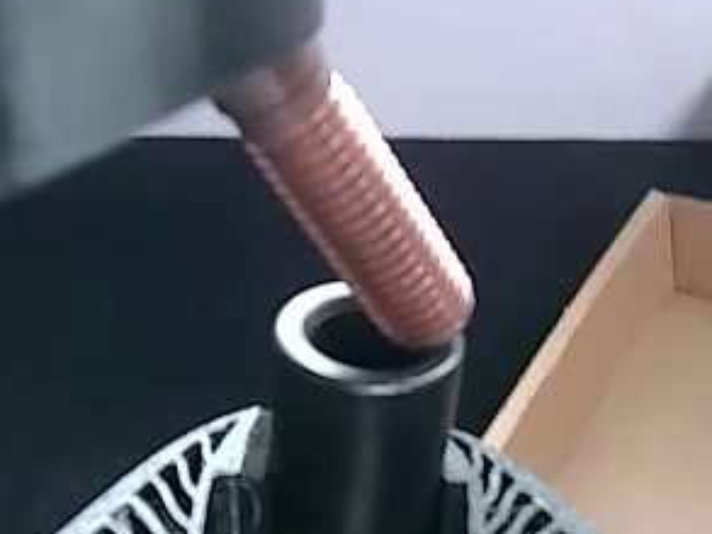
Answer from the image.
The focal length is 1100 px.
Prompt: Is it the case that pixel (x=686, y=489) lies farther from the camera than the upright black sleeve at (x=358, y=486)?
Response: Yes.

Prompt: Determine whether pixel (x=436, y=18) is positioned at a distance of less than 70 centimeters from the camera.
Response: Yes.

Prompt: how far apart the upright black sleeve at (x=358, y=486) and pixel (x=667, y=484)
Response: About 23.3 centimeters.

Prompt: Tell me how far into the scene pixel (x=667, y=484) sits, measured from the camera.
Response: About 32.5 centimeters.

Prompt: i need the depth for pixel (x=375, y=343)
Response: About 12.1 centimeters.

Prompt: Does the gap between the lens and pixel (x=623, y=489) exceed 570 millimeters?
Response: No.

